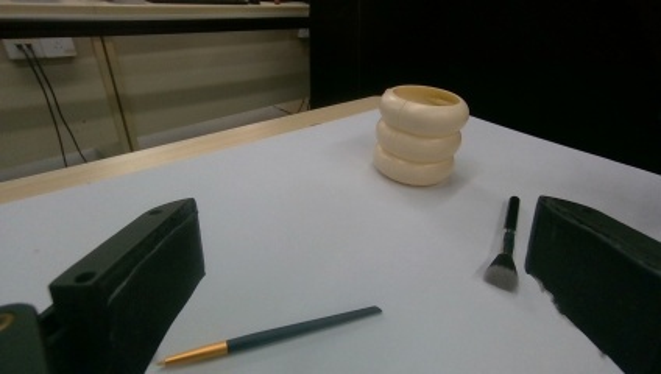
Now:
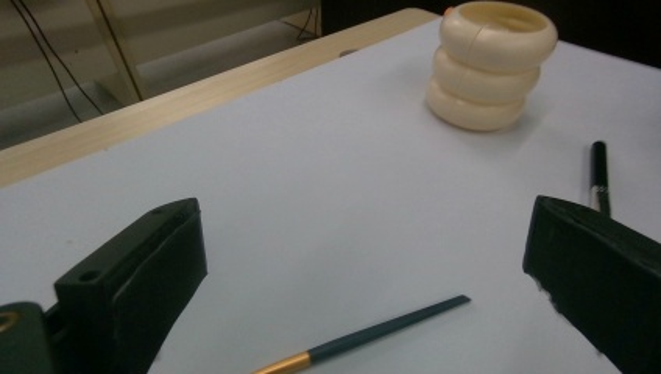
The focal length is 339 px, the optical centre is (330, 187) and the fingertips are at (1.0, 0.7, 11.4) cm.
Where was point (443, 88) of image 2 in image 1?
[385, 150]
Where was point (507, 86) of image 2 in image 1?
[434, 147]
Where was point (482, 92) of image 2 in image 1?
[413, 152]
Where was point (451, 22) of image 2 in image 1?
[387, 98]
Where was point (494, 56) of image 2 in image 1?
[420, 123]
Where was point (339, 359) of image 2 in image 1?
[255, 350]
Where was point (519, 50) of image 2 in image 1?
[439, 118]
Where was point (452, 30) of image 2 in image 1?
[388, 103]
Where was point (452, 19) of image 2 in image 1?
[388, 96]
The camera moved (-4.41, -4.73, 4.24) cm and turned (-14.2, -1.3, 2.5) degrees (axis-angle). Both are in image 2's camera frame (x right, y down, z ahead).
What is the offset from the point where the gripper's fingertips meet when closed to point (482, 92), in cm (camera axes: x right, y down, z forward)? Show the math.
In image 1: (413, 152)
Lens distortion: small
Corrected for the turn = (413, 152) rotated by (14.2, 1.3, -2.5) degrees = (423, 58)
Parallax in x = 423 − 482 = -59 px
Pixels from centre = 423 − 330 = 93 px
Depth = (focal length × move right − pixels from centre × move ahead) ÷ parallax = (339 × (-4.41) − 93 × 4.24) ÷ (-59) = (-1494.99 − 394.32) ÷ (-59) = -1889.31 ÷ (-59) = 32.0 cm
Right of the camera = (x − centre x) × depth ÷ focal length = (482 − 330) × 32.0 ÷ 339 = 14.3 cm
Down from the camera = (y − centre y) × depth ÷ focal length = (92 − 187) × 32.0 ÷ 339 = -9.0 cm
Offset = (right, down, depth) − fingertips = (14.3, -9.0, 32.0) − (1.0, 0.7, 11.4) = (13.3, -9.7, 20.6) cm
If I closed now, would that point be between the fingertips? no
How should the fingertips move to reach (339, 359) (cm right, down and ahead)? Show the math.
In image 1: (255, 350)
Lens distortion: small
Corrected for the turn = (255, 350) rotated by (14.2, 1.3, -2.5) degrees = (274, 258)
Parallax in y = 258 − 359 = -101 px
Pixels from centre = 258 − 187 = 71 px
Depth = (focal length × move down − pixels from centre × move ahead) ÷ parallax = (339 × (-4.73) − 71 × 4.24) ÷ (-101) = (-1603.47 − 301.04) ÷ (-101) = -1904.51 ÷ (-101) = 18.9 cm
Right of the camera = (x − centre x) × depth ÷ focal length = (339 − 330) × 18.9 ÷ 339 = 0.5 cm
Down from the camera = (y − centre y) × depth ÷ focal length = (359 − 187) × 18.9 ÷ 339 = 9.6 cm
Offset = (right, down, depth) − fingertips = (0.5, 9.6, 18.9) − (1.0, 0.7, 11.4) = (-0.5, 8.9, 7.5) cm
If I closed now, would that point be between the fingertips? no
